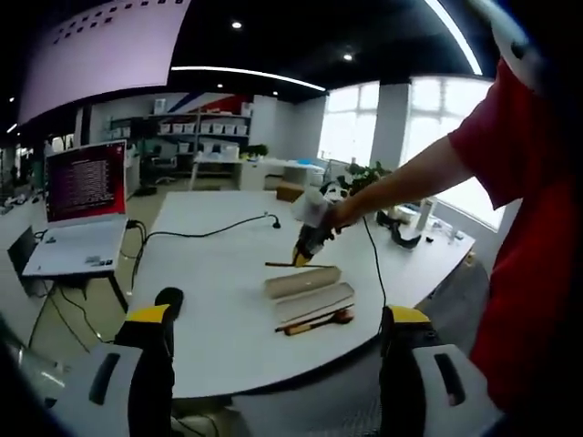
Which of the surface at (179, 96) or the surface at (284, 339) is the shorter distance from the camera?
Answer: The surface at (284, 339)
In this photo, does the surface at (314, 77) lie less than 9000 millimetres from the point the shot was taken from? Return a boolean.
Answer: True
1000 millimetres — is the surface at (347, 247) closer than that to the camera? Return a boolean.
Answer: True
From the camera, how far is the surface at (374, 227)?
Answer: 1021 millimetres
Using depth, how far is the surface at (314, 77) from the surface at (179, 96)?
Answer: 4045 millimetres
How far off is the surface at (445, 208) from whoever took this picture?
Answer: 1910 millimetres
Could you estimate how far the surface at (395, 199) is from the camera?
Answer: 331 millimetres
